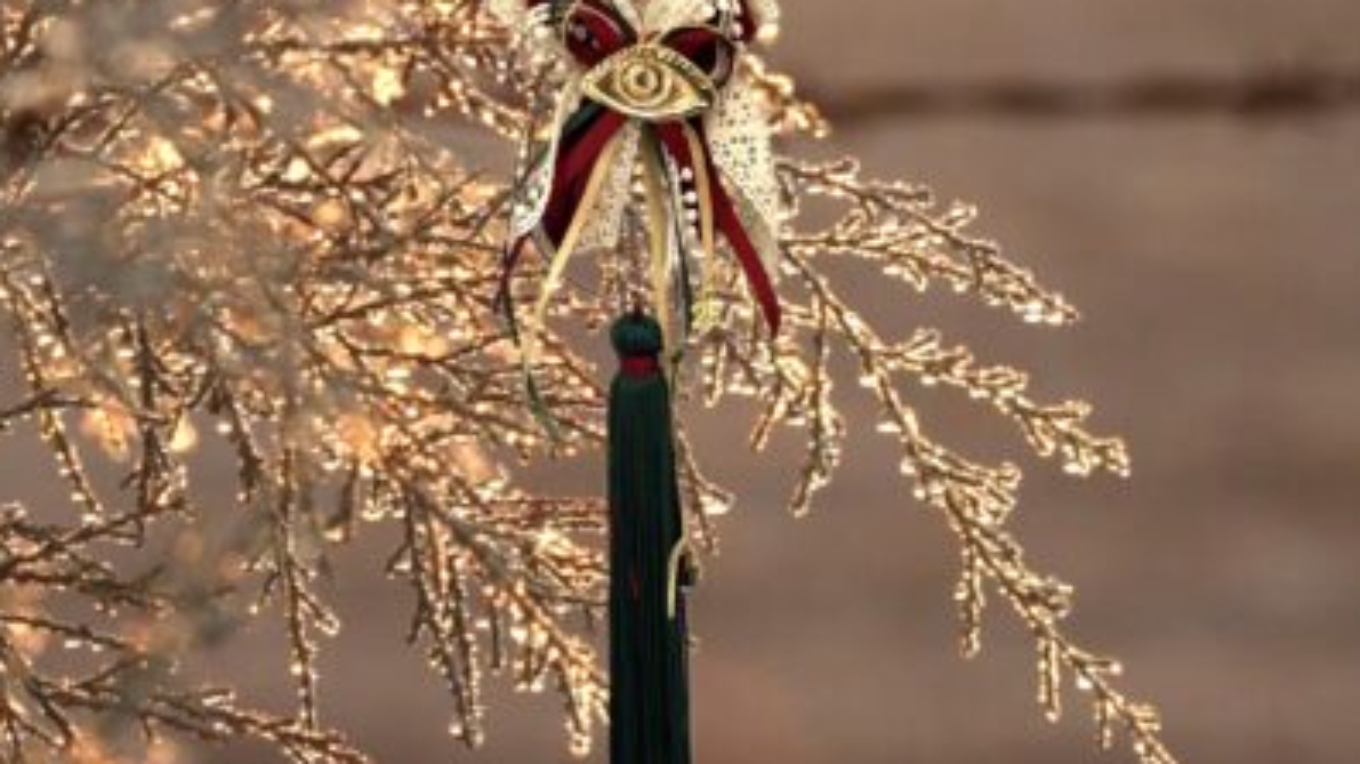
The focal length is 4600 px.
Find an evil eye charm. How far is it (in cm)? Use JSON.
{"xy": [649, 83], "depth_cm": 89.5}
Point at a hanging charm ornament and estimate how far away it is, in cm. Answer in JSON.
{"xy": [697, 220], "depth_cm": 90.6}
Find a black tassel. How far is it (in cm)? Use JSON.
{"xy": [645, 680], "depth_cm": 90.5}
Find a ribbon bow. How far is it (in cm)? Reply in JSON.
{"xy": [649, 131], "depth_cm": 90.7}
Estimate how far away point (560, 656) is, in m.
1.04
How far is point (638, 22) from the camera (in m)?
0.90
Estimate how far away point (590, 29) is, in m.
0.90
